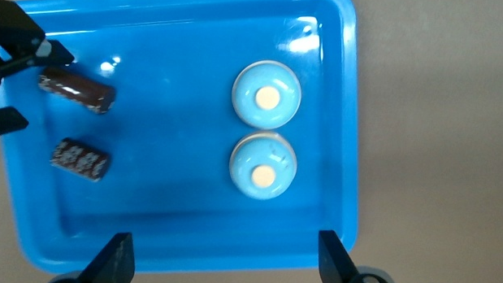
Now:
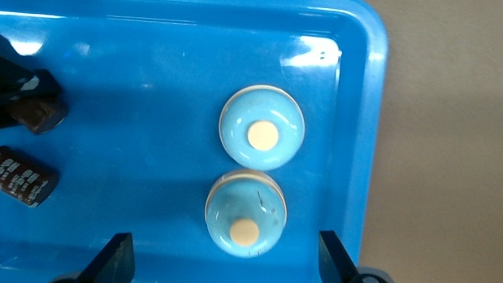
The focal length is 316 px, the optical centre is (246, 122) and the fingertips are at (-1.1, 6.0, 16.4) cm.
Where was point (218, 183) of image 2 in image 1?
[238, 145]
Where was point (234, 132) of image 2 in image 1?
[245, 100]
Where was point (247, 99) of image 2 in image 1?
[251, 73]
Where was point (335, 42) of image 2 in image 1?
[315, 18]
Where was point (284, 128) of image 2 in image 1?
[283, 91]
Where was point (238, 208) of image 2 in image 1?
[256, 159]
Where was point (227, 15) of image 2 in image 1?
[228, 9]
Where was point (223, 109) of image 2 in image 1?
[234, 84]
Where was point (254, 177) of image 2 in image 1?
[266, 135]
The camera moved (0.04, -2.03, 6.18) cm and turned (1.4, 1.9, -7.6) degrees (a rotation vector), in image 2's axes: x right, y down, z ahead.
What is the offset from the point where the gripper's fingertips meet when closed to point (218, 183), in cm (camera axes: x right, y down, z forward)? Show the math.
Same point in image 1: (238, 145)
Lens distortion: small
Without the rotation = (238, 145) rotated by (-1.4, -1.9, 7.6) degrees = (224, 151)
Parallax in y = 151 - 183 = -32 px
Pixels from centre = 151 - 122 = 29 px
Depth = (focal length * move down - pixels from centre * move ahead) / parallax = (316 * (-2.03) - 29 * 6.18) / (-32) = (-641.48 - 179.22) / (-32) = -820.7 / (-32) = 25.6 cm
Right of the camera = (x - centre x) * depth / focal length = (218 - 246) * 25.6 / 316 = -2.3 cm
Down from the camera = (y - centre y) * depth / focal length = (183 - 122) * 25.6 / 316 = 4.9 cm
Offset = (right, down, depth) - fingertips = (-2.3, 4.9, 25.6) - (-1.1, 6.0, 16.4) = (-1.2, -1.1, 9.2) cm
Between the fingers? no
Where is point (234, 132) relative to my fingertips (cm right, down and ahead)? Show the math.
Same point in image 1: (245, 100)
Lens distortion: small
Without the rotation = (245, 100) rotated by (-1.4, -1.9, 7.6) degrees = (237, 107)
Parallax in y = 107 - 132 = -25 px
Pixels from centre = 107 - 122 = -15 px
Depth = (focal length * move down - pixels from centre * move ahead) / parallax = (316 * (-2.03) - (-15) * 6.18) / (-25) = (-641.48 - (-92.7)) / (-25) = -548.78 / (-25) = 22.0 cm
Right of the camera = (x - centre x) * depth / focal length = (234 - 246) * 22.0 / 316 = -0.8 cm
Down from the camera = (y - centre y) * depth / focal length = (132 - 122) * 22.0 / 316 = 0.7 cm
Offset = (right, down, depth) - fingertips = (-0.8, 0.7, 22.0) - (-1.1, 6.0, 16.4) = (0.3, -5.3, 5.6) cm
Between the fingers? no
